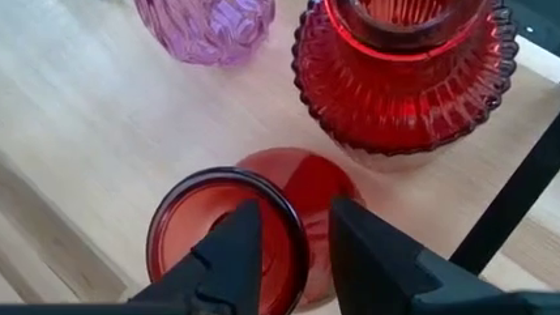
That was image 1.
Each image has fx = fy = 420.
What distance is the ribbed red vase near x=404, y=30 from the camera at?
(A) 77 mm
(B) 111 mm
(A) 77 mm

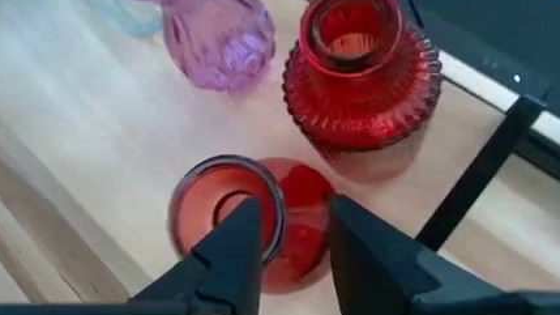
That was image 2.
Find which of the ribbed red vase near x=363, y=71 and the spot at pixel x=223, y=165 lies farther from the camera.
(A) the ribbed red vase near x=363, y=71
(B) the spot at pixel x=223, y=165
(B) the spot at pixel x=223, y=165

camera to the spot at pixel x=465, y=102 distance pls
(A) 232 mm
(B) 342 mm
(A) 232 mm

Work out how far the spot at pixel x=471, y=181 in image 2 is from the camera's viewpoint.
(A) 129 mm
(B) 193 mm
(B) 193 mm

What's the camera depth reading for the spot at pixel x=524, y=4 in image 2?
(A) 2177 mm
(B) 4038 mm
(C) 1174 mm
(C) 1174 mm

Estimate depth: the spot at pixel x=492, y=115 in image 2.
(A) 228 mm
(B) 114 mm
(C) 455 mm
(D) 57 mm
(A) 228 mm

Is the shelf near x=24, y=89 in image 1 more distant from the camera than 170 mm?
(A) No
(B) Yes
(B) Yes

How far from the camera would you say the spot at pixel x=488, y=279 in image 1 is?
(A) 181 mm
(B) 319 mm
(B) 319 mm

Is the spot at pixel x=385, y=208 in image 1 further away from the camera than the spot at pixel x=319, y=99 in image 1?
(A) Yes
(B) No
(A) Yes

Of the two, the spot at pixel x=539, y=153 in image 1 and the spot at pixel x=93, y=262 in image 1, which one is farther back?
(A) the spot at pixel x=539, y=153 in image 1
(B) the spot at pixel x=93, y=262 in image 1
(B) the spot at pixel x=93, y=262 in image 1

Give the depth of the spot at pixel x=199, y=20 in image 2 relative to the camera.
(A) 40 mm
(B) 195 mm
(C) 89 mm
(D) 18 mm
(B) 195 mm

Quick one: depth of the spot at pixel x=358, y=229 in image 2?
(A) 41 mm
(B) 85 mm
(B) 85 mm

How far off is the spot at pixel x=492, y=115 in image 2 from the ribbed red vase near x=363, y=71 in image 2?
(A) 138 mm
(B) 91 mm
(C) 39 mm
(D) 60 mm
(A) 138 mm

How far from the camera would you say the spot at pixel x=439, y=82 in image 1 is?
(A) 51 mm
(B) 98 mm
(B) 98 mm

